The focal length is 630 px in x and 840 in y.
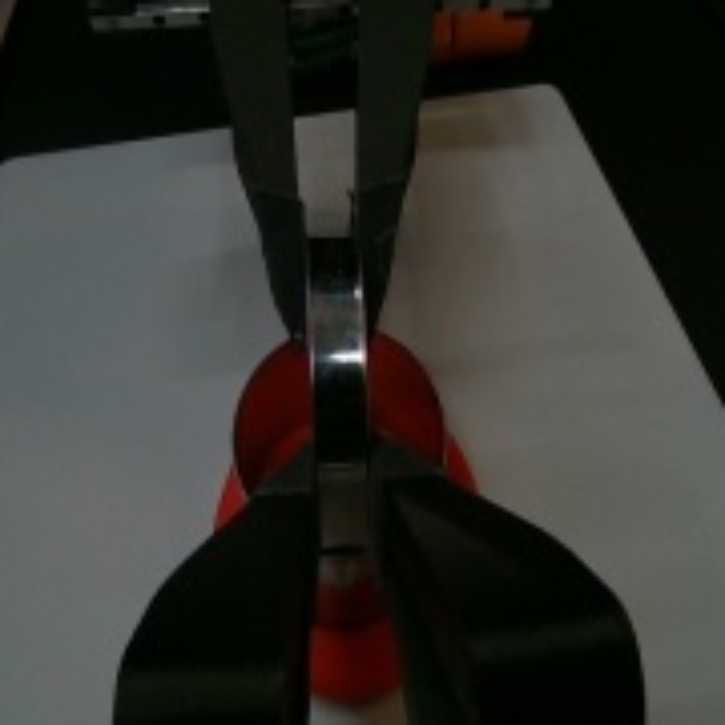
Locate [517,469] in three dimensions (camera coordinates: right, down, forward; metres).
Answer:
(0.050, 0.026, 0.205)

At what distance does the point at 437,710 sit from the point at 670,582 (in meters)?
0.111

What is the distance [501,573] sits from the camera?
8.5 centimetres

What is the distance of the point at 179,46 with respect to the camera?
33.6cm

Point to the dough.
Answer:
(275, 449)

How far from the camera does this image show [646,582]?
18.6 cm

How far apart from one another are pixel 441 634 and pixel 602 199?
228 millimetres

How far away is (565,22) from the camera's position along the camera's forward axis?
35.9 centimetres

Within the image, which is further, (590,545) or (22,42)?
(22,42)

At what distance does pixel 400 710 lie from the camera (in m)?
0.163

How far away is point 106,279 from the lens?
0.799 ft

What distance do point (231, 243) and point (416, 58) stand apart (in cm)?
11.1

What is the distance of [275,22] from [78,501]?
12.4cm

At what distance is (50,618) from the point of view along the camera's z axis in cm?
17.4

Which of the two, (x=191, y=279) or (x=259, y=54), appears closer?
(x=259, y=54)

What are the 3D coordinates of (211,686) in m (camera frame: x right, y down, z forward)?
(-0.017, 0.027, 0.070)

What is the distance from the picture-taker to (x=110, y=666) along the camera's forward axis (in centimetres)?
16.9

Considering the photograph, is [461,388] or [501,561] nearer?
[501,561]
